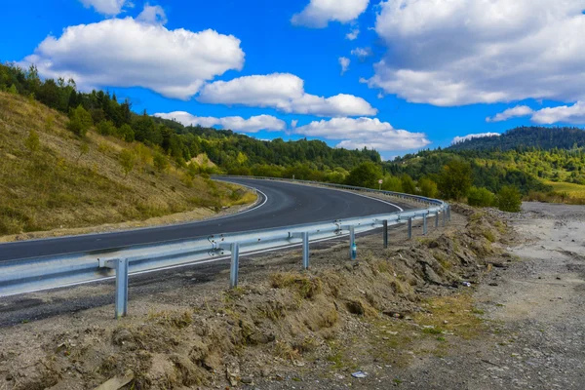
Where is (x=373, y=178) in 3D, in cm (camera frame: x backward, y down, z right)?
(-5906, -219, 1109)

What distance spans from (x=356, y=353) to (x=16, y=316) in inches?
167

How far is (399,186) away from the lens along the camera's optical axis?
5225cm

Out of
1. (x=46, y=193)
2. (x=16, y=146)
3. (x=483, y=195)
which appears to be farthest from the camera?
(x=483, y=195)

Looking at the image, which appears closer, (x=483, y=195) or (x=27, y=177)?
(x=27, y=177)

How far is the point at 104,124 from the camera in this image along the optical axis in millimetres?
42688

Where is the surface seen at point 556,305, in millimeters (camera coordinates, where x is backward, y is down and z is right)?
(-7410, 1891, 4506)

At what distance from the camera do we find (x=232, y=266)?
6.51 m

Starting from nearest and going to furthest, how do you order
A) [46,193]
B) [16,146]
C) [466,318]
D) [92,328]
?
[92,328] → [466,318] → [46,193] → [16,146]

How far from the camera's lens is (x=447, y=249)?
10891 mm

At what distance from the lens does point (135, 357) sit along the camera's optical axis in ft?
12.9

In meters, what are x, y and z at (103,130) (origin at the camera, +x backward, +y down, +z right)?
(-42.28, -6.32, -18.39)

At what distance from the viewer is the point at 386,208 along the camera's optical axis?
2905 cm

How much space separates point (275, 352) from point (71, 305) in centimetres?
303

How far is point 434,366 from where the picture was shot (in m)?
4.86

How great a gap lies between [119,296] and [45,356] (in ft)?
4.48

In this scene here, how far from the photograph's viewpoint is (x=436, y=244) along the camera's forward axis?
11156 mm

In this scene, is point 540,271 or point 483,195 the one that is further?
point 483,195

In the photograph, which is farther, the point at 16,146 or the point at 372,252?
the point at 16,146

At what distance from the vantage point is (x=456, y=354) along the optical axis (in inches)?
205

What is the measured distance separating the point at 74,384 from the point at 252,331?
201 cm

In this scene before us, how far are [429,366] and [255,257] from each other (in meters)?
5.95

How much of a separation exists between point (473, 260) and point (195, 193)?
28.2 m
